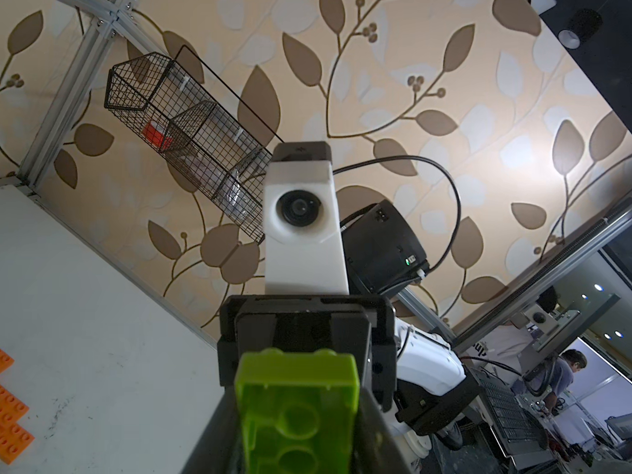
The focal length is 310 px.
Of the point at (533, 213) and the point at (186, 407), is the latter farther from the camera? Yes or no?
no
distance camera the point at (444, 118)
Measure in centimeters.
64.3 cm
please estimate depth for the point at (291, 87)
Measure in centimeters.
62.8 cm
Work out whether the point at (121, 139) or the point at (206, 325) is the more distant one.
the point at (206, 325)
